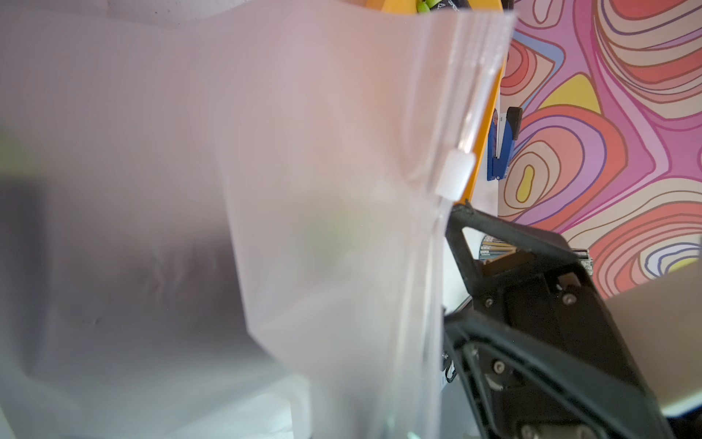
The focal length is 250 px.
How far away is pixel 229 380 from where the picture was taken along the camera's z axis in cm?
21.3

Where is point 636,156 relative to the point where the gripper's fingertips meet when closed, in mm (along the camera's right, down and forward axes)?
(591, -165, 412)

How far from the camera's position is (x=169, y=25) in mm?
165

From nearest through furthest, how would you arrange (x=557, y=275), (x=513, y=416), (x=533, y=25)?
(x=513, y=416), (x=557, y=275), (x=533, y=25)

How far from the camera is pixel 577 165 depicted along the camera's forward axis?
0.58 meters

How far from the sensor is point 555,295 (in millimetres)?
137

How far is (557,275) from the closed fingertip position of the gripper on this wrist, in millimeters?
134

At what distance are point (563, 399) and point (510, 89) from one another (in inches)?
29.61

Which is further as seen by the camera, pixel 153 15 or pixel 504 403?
pixel 153 15

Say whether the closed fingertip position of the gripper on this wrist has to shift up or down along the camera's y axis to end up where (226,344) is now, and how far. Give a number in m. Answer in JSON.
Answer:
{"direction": "down", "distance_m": 0.054}

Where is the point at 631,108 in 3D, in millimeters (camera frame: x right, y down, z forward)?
(573, -206, 501)

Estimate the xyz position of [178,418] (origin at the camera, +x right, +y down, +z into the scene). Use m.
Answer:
(-0.047, 0.052, 0.066)

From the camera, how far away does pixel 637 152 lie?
0.51 meters

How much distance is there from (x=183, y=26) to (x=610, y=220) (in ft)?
2.66

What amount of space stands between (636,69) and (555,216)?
1.024 feet

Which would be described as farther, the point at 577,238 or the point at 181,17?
the point at 577,238

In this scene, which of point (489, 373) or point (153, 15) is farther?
point (153, 15)

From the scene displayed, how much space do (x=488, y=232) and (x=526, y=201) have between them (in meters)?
0.65

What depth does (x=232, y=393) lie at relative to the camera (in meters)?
0.22

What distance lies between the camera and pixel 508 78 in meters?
0.64

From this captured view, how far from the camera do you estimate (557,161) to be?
1.975ft

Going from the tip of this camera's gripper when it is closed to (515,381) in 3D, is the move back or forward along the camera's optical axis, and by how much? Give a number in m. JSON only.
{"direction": "back", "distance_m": 0.023}

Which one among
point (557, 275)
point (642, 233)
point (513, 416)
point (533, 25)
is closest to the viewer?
point (513, 416)

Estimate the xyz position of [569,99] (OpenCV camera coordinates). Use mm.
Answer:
(501, -251, 564)

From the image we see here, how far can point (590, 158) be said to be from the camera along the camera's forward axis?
55.8 cm

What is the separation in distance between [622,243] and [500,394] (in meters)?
0.72

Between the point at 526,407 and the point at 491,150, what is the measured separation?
1.981ft
